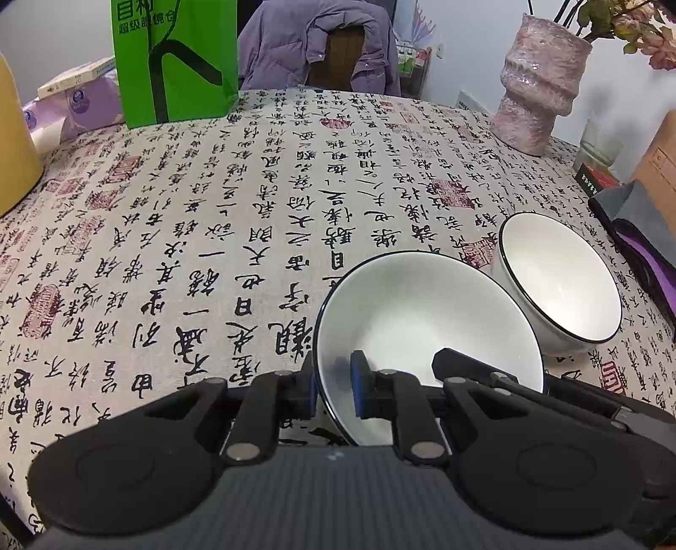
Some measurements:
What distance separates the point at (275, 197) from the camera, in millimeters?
~287 mm
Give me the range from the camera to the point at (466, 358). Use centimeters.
~14.8 cm
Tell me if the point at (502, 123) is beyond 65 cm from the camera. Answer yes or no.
no
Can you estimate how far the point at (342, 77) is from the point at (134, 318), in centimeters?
~104.6 cm
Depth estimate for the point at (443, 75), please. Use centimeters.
~141.1 cm
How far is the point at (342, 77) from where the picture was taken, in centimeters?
~92.6 cm
